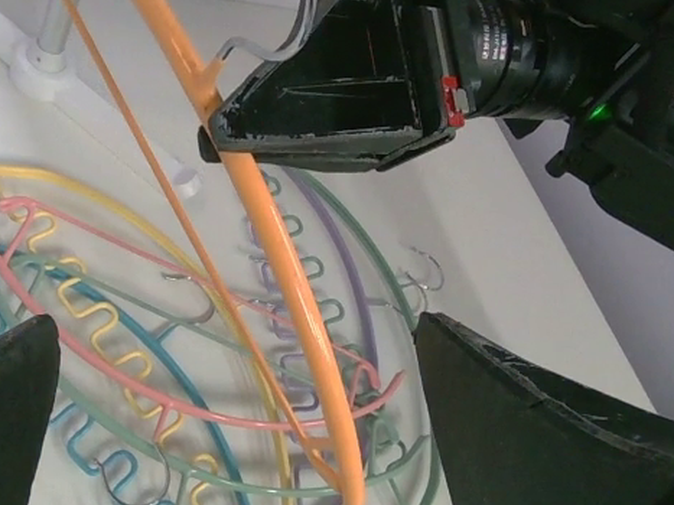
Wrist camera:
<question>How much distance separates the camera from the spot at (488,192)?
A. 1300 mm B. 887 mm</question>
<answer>B</answer>
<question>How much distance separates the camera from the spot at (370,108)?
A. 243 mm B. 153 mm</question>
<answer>A</answer>
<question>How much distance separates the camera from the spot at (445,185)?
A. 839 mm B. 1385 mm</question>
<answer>A</answer>
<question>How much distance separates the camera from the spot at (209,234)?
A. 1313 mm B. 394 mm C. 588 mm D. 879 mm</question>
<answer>C</answer>
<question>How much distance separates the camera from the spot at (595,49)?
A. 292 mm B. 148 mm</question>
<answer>A</answer>
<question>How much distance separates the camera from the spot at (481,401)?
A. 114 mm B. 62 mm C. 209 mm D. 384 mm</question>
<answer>A</answer>
